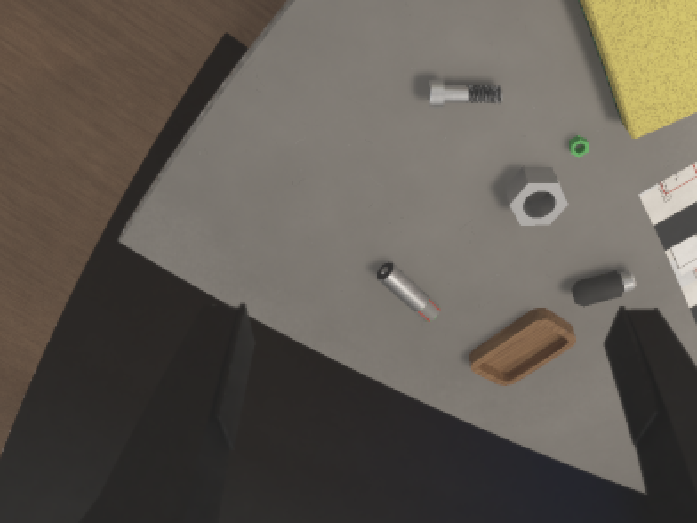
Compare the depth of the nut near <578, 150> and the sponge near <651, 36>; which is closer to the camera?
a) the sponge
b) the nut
a) the sponge
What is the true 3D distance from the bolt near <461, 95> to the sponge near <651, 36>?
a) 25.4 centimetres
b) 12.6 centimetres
b) 12.6 centimetres
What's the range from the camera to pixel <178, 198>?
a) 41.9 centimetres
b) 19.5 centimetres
a) 41.9 centimetres
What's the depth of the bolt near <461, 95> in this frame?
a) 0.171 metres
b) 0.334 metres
b) 0.334 metres
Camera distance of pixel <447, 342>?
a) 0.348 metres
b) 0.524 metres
b) 0.524 metres
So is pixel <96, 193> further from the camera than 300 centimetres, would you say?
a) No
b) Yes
a) No
